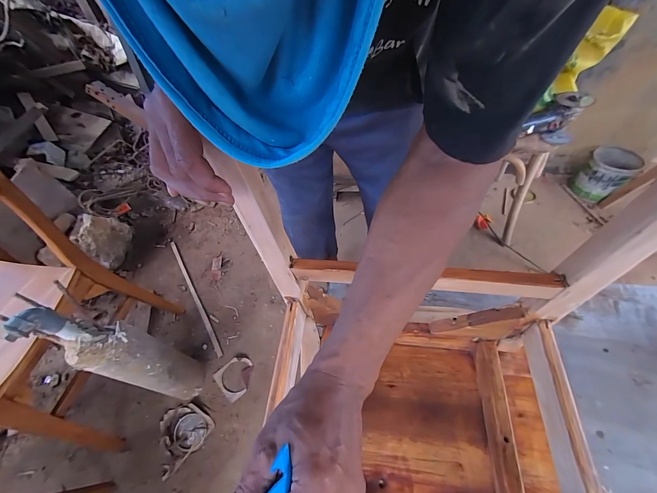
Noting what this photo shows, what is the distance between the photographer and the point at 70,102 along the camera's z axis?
1587 millimetres

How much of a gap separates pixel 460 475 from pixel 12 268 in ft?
3.82

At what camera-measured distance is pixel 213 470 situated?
2.788ft

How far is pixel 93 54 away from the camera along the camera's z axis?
5.153 feet

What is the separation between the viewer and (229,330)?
1073mm

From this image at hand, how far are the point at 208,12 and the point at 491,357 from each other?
1.766ft

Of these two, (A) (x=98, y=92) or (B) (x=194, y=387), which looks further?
(A) (x=98, y=92)

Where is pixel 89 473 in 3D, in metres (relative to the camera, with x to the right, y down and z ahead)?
(-0.722, 0.685, 0.871)

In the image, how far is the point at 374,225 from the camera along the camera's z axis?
0.951ft

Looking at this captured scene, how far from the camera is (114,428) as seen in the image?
0.91m

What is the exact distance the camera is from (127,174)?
4.716 feet

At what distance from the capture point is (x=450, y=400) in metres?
0.48

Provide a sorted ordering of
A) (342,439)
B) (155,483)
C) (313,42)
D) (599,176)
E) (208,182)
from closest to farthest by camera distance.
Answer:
1. (313,42)
2. (342,439)
3. (208,182)
4. (155,483)
5. (599,176)

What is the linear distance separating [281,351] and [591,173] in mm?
1574

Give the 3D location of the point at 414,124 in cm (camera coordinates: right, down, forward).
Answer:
(14.6, -20.8, 49.6)

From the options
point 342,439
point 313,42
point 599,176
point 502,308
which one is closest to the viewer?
point 313,42

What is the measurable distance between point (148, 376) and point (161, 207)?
103.6 centimetres

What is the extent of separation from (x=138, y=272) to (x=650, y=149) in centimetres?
235.8

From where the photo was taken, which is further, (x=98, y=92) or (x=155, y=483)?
(x=98, y=92)

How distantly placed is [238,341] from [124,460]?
46.3cm

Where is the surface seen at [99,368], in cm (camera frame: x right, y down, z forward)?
(-49.0, 26.1, 61.8)

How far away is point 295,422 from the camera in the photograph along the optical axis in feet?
0.69

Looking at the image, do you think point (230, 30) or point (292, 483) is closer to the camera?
point (230, 30)
